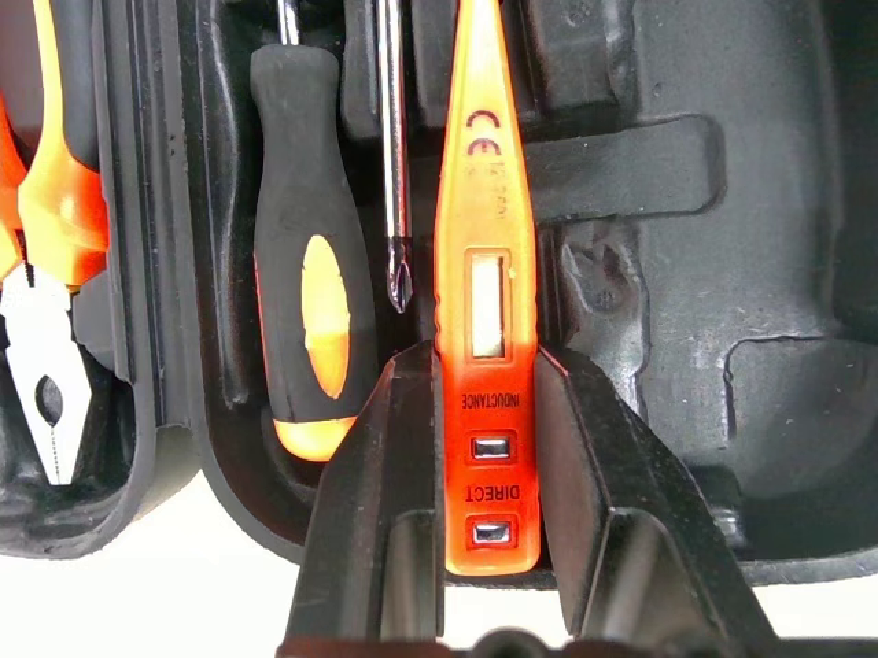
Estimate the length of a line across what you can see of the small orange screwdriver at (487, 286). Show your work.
Real span ≈ 1.7 cm
Edge pixels: (435, 288), (535, 286)
Span in pixels = √((535 − 435)² + (288 − 286)²) = 100 px
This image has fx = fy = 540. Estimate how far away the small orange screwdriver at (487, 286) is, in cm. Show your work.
Distance from the camera = focal length × real span / span in pixels = 540 × 1.7 / 100 = 9.2 cm
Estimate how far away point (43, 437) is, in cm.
11.8
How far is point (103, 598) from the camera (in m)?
0.146
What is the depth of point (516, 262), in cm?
9.0
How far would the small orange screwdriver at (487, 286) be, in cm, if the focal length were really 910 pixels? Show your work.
Distance from the camera = focal length × real span / span in pixels = 910 × 1.7 / 100 = 15.5 cm
